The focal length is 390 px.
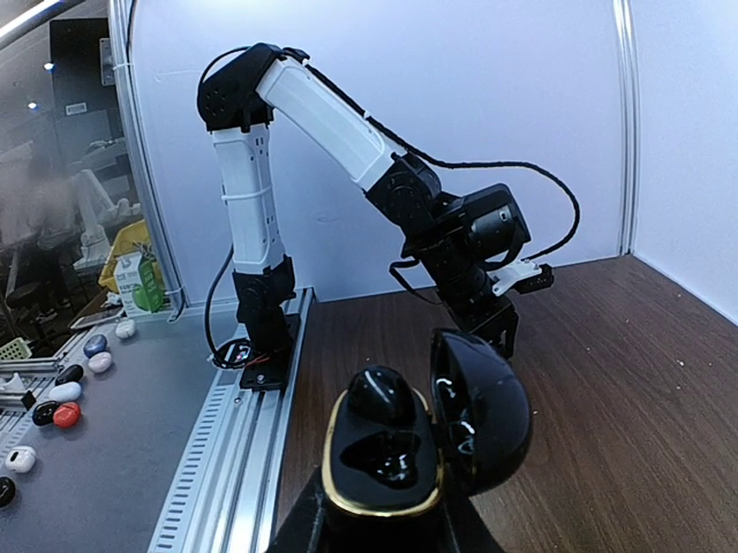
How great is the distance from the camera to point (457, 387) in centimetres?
8.7

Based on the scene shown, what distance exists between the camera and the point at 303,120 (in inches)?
15.73

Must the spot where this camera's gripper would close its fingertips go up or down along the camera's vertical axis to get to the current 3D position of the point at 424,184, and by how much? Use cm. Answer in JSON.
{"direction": "up", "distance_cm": 14.5}

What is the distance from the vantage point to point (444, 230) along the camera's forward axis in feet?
1.336

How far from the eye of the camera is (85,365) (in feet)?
1.940

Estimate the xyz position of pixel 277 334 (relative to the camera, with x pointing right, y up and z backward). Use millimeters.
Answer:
(-145, -91, -568)

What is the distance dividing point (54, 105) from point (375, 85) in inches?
26.26

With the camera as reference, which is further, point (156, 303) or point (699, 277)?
point (156, 303)

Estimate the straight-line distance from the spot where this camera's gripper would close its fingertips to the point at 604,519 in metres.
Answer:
0.310

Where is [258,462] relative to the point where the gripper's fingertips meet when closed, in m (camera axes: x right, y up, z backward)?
(-0.128, -0.152, -0.290)

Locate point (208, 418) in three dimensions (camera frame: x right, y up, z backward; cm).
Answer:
(-21.7, -18.9, -45.5)

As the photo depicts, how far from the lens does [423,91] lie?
64.7 centimetres

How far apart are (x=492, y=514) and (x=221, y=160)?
1.616ft

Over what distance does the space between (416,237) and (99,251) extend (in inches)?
46.88

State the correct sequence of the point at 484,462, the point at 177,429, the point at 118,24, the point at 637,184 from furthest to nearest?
the point at 637,184 > the point at 118,24 > the point at 177,429 > the point at 484,462

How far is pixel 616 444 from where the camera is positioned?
33.2cm

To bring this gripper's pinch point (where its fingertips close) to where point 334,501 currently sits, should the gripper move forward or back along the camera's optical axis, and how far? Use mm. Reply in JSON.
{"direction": "back", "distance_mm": 30}

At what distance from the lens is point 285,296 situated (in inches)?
21.69

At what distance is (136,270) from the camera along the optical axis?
72.4cm

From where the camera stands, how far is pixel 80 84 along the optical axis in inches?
23.76

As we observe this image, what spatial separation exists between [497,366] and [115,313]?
3.104 feet

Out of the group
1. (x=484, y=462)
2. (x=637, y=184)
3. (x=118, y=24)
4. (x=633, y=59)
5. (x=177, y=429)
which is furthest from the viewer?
(x=637, y=184)

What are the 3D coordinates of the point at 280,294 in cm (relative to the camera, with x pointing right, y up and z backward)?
(-13.1, -2.9, -53.9)

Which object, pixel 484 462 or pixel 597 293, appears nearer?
pixel 484 462

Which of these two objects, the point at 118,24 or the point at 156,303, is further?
the point at 156,303

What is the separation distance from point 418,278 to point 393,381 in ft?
2.246

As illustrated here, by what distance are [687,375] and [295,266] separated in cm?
70.0
